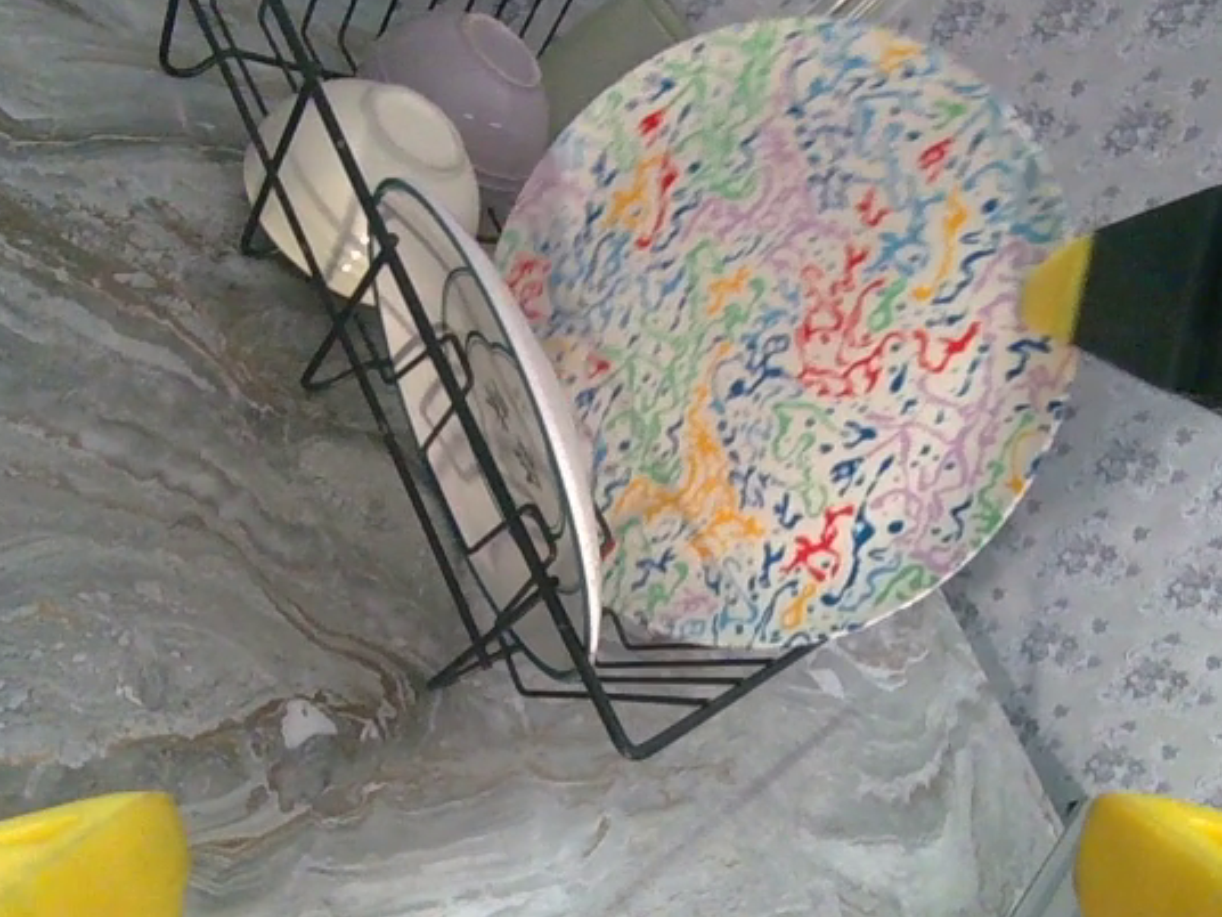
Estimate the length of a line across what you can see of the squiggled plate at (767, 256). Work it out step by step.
Physical span ≈ 23.6 cm
Opposite edges: (716, 33), (899, 606)
Span in the image = √((899 − 716)² + (606 − 33)²) = 602 px
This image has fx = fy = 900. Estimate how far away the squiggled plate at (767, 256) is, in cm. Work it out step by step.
Depth = focal length × physical span / span in the image = 900 × 23.6 / 602 = 35.3 cm
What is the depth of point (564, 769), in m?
0.42
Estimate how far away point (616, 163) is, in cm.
38.3
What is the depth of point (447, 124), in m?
0.43
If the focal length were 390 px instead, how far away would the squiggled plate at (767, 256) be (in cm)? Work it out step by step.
Depth = focal length × physical span / span in the image = 390 × 23.6 / 602 = 15.3 cm
